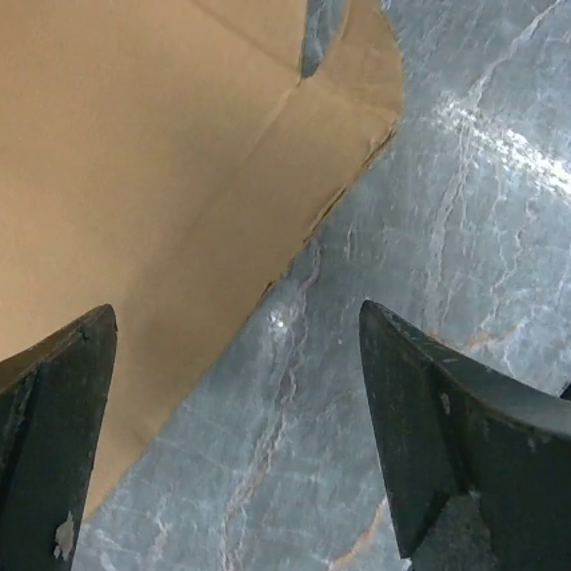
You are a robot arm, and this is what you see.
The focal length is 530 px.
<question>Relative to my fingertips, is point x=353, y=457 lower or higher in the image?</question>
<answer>Point x=353, y=457 is lower in the image.</answer>
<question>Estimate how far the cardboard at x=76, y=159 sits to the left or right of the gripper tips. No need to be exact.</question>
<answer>Roughly 0.06m to the left.</answer>
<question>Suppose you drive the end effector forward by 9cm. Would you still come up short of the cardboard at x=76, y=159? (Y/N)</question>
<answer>N</answer>
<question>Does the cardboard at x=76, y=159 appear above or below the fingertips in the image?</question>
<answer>The cardboard at x=76, y=159 appears above the fingertips in the image.</answer>
